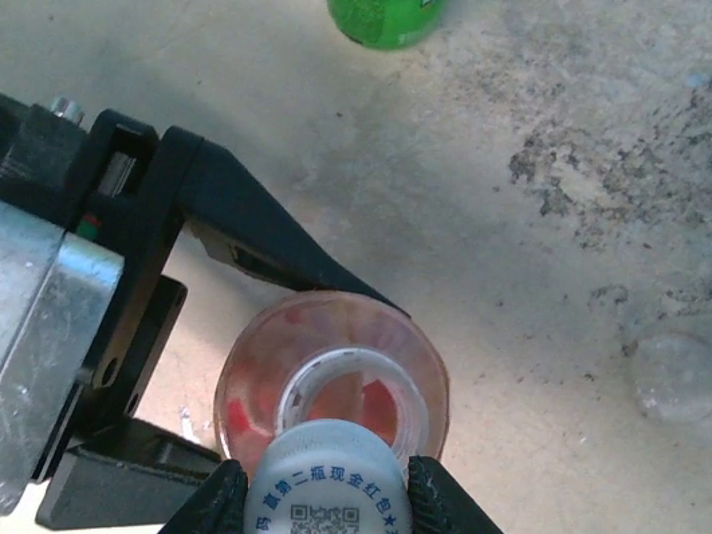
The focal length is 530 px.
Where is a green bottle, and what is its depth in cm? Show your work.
Position in the image: (388, 12)
Edge pixels: (333, 19), (437, 19)
Size in the image = 437 − 333 = 104 px
Physical size ≈ 5.7 cm
Depth = focal length × physical size / size in the image = 530 × 5.7 / 104 = 29.0 cm
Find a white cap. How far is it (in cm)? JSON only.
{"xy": [326, 522], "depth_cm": 9.0}
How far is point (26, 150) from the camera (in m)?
0.125
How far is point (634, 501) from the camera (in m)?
0.276
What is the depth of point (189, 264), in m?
0.285
